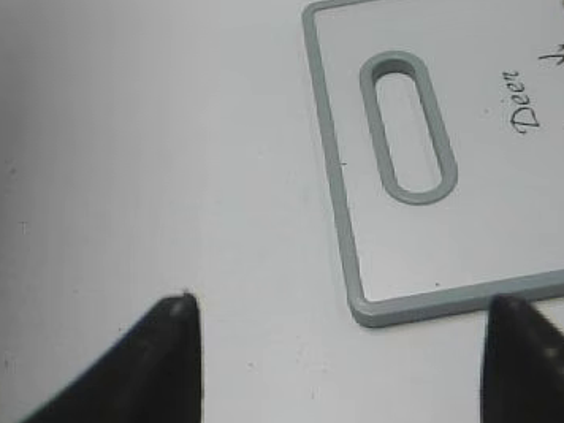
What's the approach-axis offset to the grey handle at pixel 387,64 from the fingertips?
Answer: Approx. 33.6 cm
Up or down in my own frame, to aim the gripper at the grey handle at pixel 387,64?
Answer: Down
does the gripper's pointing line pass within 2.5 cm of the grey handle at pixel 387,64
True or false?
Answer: False
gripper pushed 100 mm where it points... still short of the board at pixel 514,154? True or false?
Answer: True
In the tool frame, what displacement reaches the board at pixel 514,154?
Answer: Right by 9.4 cm; down by 7.5 cm; forward by 26.8 cm
